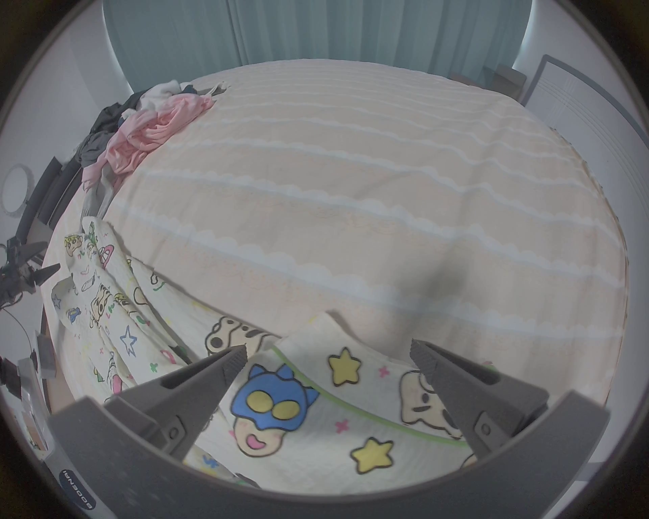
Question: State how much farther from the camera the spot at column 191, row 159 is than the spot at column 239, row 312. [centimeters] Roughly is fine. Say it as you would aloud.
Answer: Eight centimetres.

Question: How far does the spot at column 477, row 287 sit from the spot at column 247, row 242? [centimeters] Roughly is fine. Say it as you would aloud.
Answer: Twenty-one centimetres.

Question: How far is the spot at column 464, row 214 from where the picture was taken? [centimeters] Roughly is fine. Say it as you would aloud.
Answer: Fifteen centimetres.

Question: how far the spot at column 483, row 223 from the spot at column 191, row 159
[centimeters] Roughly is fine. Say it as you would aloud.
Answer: Forty centimetres.

